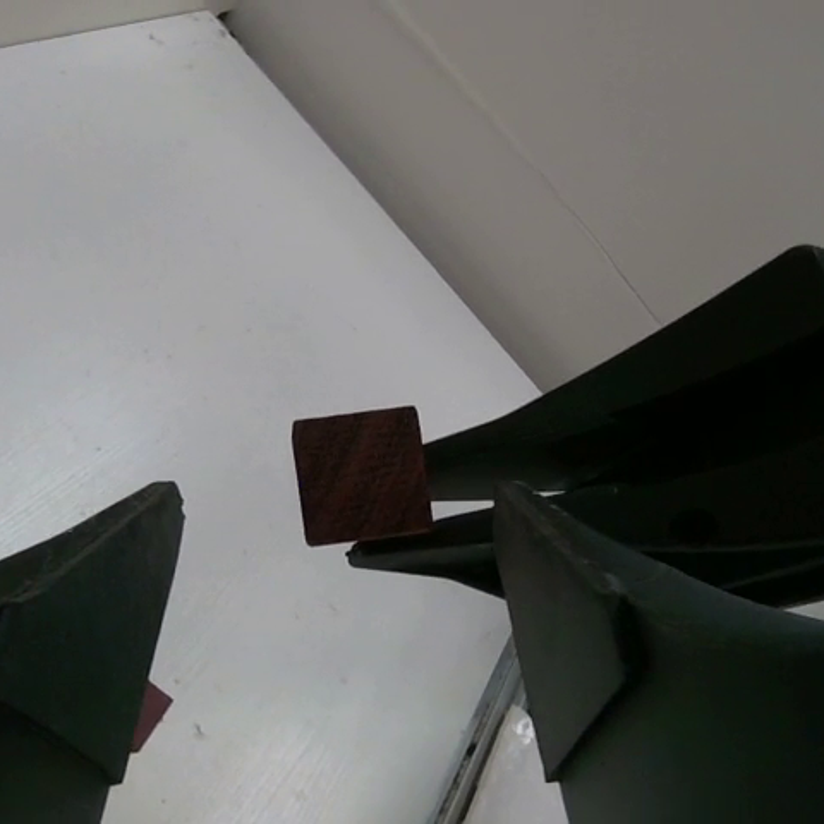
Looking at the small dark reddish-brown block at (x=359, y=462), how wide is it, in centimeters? It measures about 3.0 cm.
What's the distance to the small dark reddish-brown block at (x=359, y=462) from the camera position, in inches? Estimated at 6.2 in.
